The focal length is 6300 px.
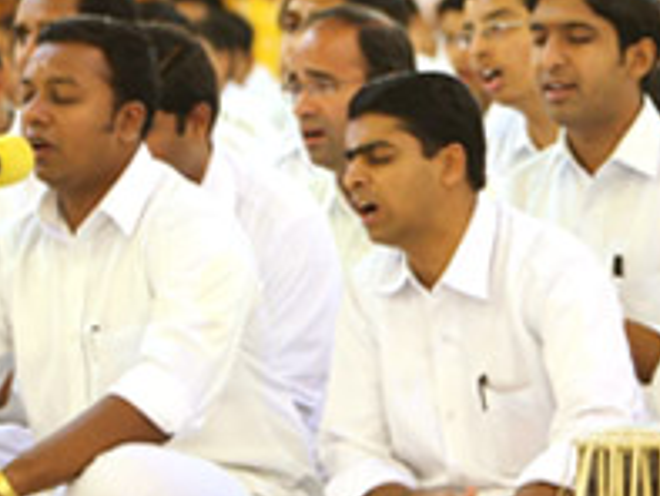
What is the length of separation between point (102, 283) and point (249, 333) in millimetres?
514

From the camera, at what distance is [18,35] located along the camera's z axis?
53.8 feet

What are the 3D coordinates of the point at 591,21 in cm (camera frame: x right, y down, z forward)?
(57, -50, 1381)

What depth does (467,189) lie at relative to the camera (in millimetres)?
12577

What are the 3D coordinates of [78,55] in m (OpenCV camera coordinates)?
(-0.52, -0.40, 12.96)

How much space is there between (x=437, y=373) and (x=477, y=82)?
131 inches

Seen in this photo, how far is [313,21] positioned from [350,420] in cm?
212

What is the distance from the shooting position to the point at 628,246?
549 inches

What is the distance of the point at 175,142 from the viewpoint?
14269 millimetres

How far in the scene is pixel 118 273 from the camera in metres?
13.1

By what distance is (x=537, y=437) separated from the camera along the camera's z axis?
12.6 m

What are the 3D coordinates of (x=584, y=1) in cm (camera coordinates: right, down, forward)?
(56, -54, 1379)

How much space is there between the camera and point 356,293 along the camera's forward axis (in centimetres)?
1273

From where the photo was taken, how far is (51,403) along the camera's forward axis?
13275 millimetres

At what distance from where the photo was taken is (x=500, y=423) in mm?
12599
